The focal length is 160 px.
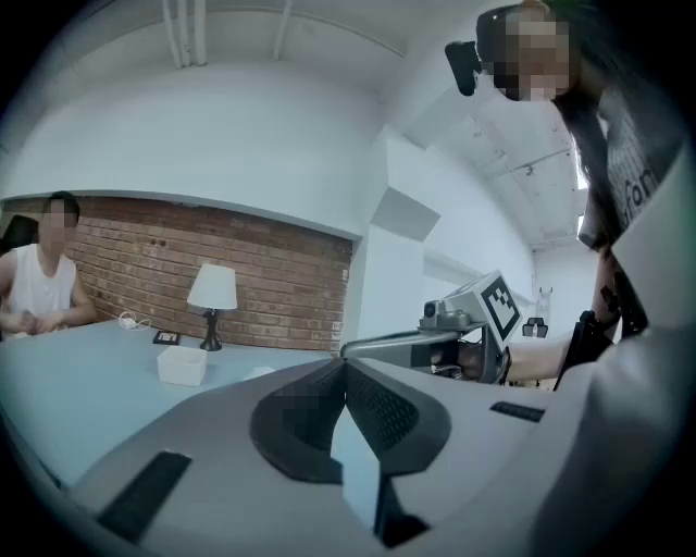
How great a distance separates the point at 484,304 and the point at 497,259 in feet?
8.023

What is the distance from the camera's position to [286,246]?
865 millimetres

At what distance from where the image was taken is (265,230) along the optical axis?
82.5cm

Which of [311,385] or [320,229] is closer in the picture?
[311,385]

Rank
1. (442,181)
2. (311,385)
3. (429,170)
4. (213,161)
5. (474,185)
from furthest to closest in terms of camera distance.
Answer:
(474,185)
(442,181)
(429,170)
(213,161)
(311,385)

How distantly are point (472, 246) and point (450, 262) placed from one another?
16.72 inches

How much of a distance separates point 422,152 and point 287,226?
40.97 inches

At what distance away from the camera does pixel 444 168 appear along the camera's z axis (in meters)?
1.409

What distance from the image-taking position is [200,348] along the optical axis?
53.6cm

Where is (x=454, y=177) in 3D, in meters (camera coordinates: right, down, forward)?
(1.207, -1.124, 1.470)

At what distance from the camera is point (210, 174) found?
0.597 meters

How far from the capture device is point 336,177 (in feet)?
2.875

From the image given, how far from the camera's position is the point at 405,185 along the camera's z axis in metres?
0.780

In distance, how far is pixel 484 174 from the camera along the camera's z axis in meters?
1.867

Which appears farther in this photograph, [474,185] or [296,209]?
[474,185]

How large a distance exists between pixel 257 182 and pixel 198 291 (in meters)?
0.575

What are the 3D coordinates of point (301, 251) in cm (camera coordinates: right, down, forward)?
(-24.8, -14.9, 89.7)
